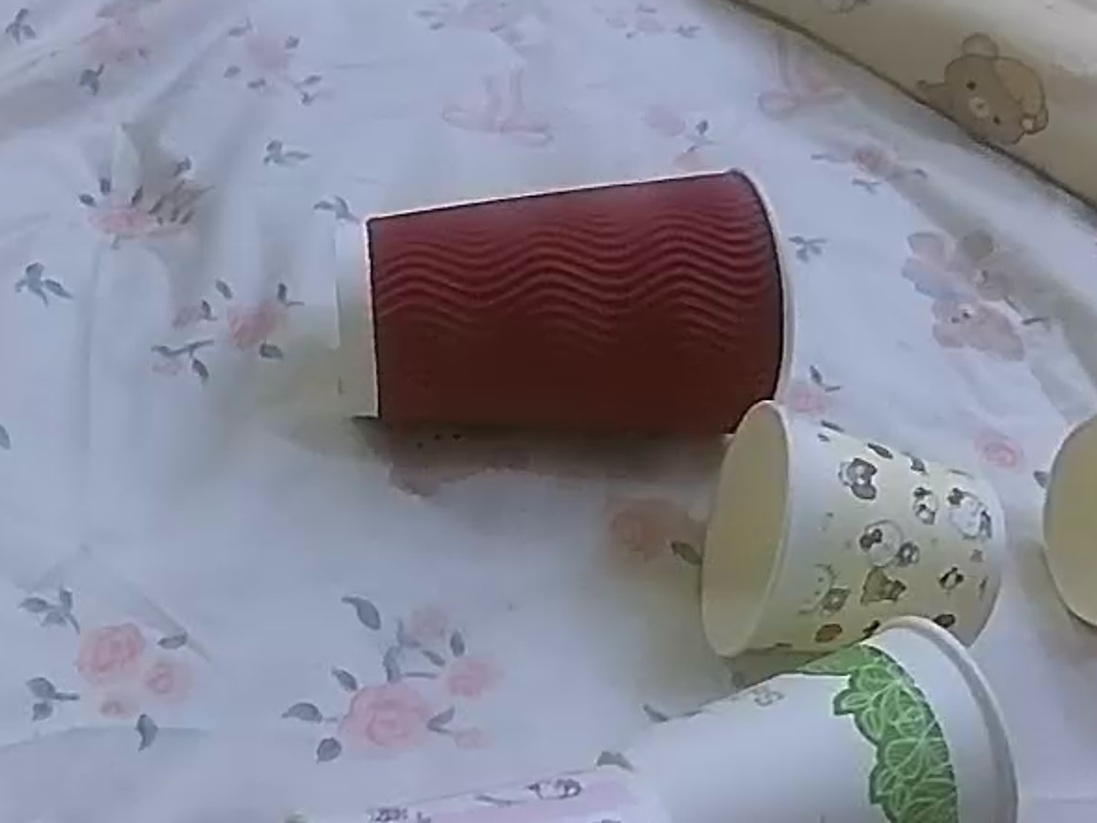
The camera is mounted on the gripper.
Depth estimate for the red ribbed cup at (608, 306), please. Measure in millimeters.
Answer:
315 mm
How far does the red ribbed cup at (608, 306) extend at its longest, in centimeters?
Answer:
12.7 cm
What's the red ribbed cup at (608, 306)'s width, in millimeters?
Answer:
70 mm
